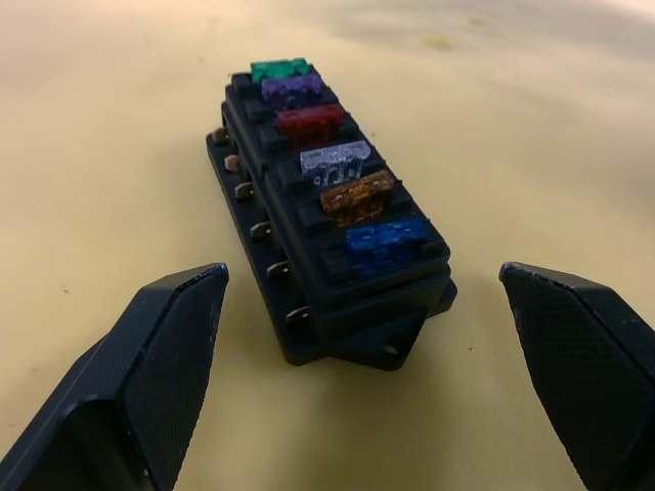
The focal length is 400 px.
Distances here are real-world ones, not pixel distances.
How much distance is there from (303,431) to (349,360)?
2.1cm

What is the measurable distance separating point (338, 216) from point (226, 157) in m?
0.062

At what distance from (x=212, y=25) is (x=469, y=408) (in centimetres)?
22.9

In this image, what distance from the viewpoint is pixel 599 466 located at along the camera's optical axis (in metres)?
0.066

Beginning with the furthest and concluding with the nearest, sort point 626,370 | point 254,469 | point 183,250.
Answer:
point 183,250
point 254,469
point 626,370

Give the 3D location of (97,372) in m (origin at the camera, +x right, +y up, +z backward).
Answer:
(-0.033, -0.019, -0.058)

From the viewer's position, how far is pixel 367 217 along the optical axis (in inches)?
4.16

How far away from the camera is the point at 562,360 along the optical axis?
0.250ft

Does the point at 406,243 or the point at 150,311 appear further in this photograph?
the point at 406,243

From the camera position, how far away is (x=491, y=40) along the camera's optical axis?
0.832ft

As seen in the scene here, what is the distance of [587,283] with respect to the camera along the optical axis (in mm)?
79

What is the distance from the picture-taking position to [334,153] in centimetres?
11.2

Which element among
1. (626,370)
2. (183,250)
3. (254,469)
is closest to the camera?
(626,370)

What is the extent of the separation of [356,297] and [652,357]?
0.055 meters

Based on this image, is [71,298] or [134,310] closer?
[134,310]

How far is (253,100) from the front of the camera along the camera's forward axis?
13.2cm

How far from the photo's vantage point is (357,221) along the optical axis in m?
0.104

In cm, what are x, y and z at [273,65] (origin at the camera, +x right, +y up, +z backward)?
(-1.8, 6.0, -13.8)

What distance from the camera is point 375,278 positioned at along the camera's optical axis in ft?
0.310

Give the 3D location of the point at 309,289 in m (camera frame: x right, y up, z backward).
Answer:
(-0.004, -0.011, -0.097)

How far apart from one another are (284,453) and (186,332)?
3.9 centimetres

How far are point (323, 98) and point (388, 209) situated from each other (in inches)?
1.95

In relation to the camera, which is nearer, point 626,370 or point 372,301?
point 626,370
